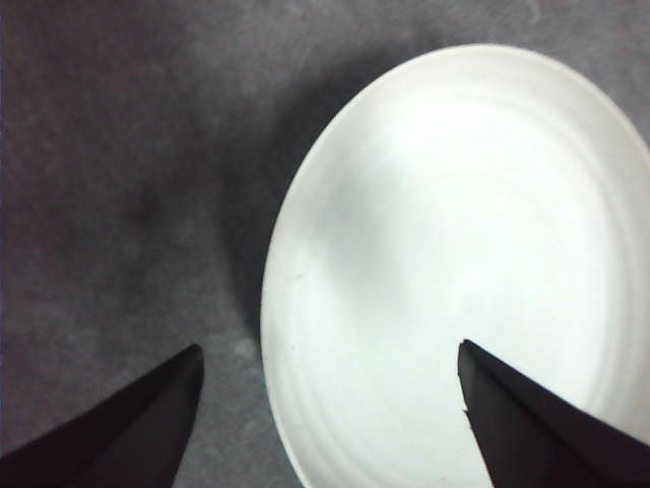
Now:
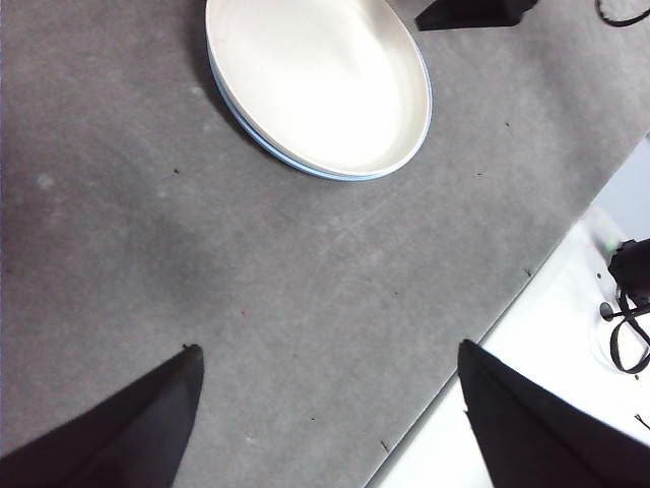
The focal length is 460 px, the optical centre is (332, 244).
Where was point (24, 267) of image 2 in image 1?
out of view
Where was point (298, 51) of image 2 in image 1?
[446, 237]
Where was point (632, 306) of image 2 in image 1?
out of view
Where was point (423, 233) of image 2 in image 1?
out of view
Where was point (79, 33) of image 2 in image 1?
[20, 246]
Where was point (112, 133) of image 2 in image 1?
hidden
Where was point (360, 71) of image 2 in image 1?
[556, 265]
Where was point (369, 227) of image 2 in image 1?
out of view
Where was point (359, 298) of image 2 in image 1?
out of view
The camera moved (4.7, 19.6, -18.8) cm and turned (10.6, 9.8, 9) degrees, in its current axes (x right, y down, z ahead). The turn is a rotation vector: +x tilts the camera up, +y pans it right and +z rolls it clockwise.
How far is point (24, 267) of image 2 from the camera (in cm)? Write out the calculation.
Match in image 1: out of view, so can't triangulate
Depth by eye ≈ 27.2 cm
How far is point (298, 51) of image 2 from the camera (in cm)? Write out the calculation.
Match in image 1: (446, 237)
Lens distortion: small
Corrected for the turn = (446, 237) rotated by (-10.6, -9.8, -9) degrees = (370, 310)
Shift in y = 310 − 51 = 259 px
Pixels from centre = 310 − 244 = 66 px
Depth = (focal length × move down − pixels from centre × move ahead) ÷ shift = (460 × 19.6 − 66 × (-18.8)) ÷ 259 = (9016 − (-1240.8)) ÷ 259 = 10256.8 ÷ 259 = 39.6 cm
